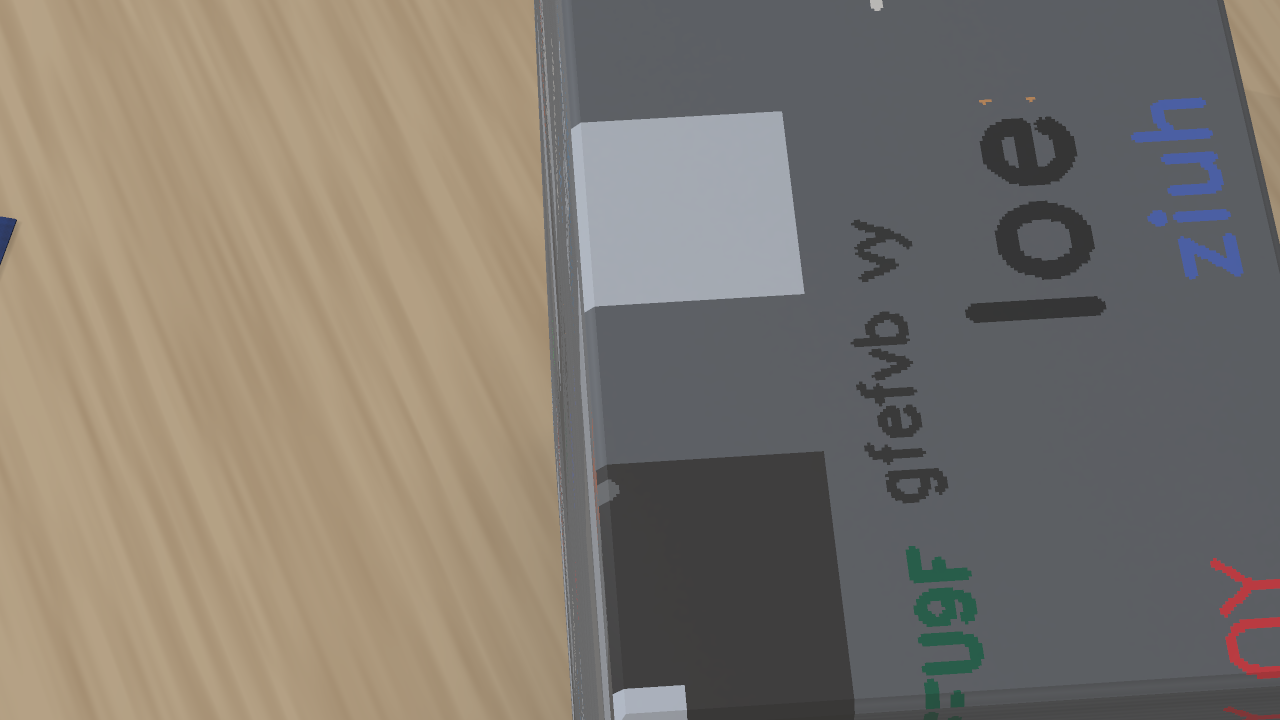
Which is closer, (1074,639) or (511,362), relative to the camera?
(1074,639)

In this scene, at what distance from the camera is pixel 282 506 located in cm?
54.3

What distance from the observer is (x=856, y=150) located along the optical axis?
0.718 feet

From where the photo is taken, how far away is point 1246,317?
21.1 cm

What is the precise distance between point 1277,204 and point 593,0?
38.0 centimetres

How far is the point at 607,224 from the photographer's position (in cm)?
21.5

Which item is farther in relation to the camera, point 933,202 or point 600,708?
point 600,708

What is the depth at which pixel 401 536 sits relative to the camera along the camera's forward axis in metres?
0.540

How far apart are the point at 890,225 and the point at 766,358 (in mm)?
16

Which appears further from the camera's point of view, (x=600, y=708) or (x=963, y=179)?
(x=600, y=708)

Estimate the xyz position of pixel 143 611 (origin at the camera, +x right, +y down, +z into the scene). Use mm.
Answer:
(-95, 48, 531)

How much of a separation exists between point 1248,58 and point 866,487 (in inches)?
16.57

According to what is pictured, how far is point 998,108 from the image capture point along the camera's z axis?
0.221 metres

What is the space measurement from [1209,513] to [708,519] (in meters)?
0.037

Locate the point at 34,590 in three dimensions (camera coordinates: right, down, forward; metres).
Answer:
(-0.117, 0.044, 0.533)

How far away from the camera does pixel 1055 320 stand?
0.691 ft

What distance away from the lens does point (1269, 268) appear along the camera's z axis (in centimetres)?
21.3

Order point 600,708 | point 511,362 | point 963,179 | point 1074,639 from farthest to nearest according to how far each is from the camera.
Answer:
point 511,362
point 600,708
point 963,179
point 1074,639

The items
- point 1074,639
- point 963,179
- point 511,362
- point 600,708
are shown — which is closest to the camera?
point 1074,639

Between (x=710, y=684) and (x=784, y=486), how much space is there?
17mm

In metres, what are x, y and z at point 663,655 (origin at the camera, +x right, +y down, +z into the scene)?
(0.002, 0.021, 0.196)

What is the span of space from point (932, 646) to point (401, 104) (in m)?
0.410

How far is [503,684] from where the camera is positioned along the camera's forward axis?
52.4 centimetres
